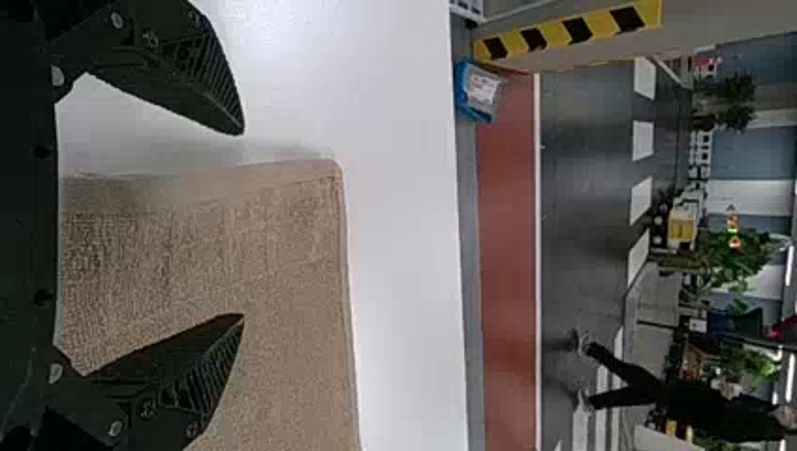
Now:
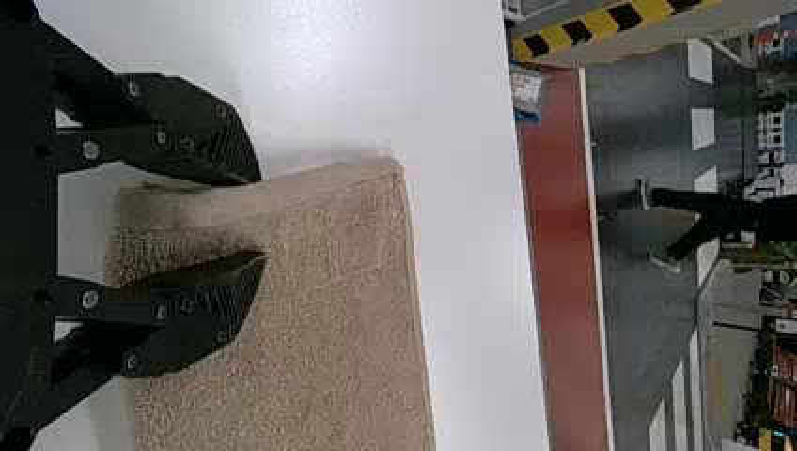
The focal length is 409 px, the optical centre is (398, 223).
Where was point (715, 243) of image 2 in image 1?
[645, 247]
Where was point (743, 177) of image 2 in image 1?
[674, 188]
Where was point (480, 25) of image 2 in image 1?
[427, 37]
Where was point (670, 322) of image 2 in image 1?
[599, 318]
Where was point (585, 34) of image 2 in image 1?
[541, 42]
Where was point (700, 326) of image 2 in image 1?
[626, 322]
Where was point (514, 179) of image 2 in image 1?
[450, 182]
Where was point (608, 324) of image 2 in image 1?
[543, 318]
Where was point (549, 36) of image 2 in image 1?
[508, 41]
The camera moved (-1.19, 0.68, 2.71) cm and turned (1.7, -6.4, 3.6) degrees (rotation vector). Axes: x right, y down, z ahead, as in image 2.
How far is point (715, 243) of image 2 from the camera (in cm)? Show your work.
Match in image 1: (645, 247)
Lens distortion: small
Without the rotation = (645, 247) rotated by (-1.7, 6.4, -3.6) degrees = (714, 243)
Disparity in x = 714 - 715 = -1 px, too small to triangulate
Depth ~ 640.8 cm
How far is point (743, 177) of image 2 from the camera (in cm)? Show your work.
Match in image 1: (674, 188)
Lens distortion: small
Without the rotation = (674, 188) rotated by (-1.7, 6.4, -3.6) degrees = (743, 177)
Disparity in x = 743 - 743 = 0 px, too small to triangulate
Depth ~ 893.0 cm
